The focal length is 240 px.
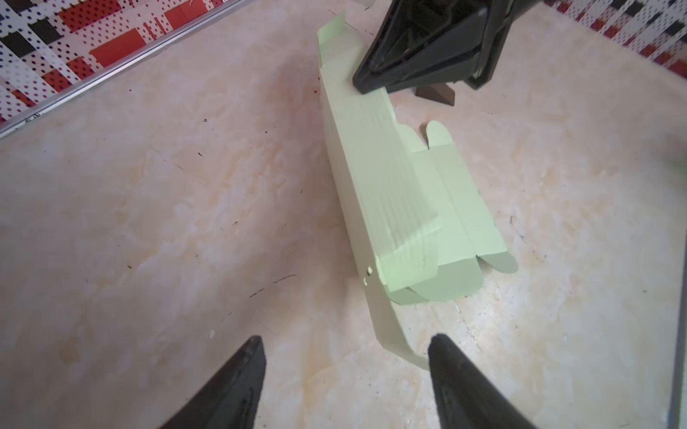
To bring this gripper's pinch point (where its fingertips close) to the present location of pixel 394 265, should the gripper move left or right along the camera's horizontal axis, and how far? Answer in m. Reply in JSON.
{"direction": "right", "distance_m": 0.027}

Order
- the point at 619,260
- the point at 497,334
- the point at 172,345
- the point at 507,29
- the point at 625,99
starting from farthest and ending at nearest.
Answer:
the point at 625,99
the point at 619,260
the point at 497,334
the point at 172,345
the point at 507,29

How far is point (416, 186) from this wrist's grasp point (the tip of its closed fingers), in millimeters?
85

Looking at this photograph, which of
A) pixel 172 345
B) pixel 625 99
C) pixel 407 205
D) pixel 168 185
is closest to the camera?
pixel 407 205

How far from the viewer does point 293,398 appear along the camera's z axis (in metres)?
0.21

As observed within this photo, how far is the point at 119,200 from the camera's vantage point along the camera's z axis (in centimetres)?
25.4

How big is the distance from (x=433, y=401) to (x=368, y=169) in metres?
0.21

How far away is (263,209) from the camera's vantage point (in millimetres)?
268

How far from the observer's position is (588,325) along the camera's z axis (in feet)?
0.85

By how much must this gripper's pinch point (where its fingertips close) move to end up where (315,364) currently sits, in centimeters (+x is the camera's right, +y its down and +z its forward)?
(-2.9, 7.7, 12.4)

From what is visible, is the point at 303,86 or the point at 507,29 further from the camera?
the point at 303,86

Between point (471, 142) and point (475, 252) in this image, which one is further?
point (471, 142)

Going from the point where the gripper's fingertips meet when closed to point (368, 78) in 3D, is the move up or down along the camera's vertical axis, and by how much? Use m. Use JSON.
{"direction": "up", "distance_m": 0.134}

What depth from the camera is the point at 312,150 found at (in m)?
0.30

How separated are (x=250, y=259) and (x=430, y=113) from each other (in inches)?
11.81

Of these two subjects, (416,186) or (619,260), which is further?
(619,260)

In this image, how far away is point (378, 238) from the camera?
132mm

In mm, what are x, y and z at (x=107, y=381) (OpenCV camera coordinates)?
(-197, 129, 197)

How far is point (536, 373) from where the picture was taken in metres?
0.23

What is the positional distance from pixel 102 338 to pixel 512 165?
1.571ft

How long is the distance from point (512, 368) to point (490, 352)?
0.077 feet

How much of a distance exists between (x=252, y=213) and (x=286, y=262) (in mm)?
64

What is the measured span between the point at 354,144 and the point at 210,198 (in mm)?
193

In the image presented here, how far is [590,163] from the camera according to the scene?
0.35 metres

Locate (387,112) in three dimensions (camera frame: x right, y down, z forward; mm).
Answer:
(25, -60, 156)

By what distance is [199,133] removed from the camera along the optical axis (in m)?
0.29

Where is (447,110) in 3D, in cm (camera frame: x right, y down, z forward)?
(14.5, -13.8, 35.5)
